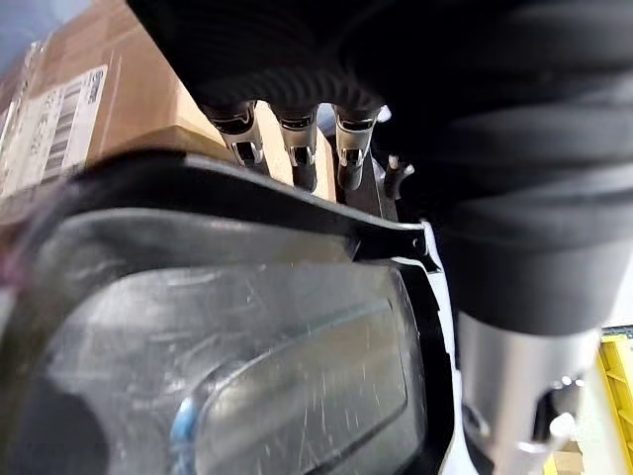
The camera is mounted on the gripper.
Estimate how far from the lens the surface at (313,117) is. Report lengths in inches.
Around 5.1 inches.

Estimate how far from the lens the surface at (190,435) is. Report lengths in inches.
Around 4.8 inches.

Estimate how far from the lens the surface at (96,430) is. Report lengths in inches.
Around 4.0 inches.

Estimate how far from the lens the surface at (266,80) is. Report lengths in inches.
Around 3.0 inches.

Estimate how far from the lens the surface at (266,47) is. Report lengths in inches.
Around 2.5 inches.

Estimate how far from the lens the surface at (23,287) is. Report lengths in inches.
Around 3.6 inches.

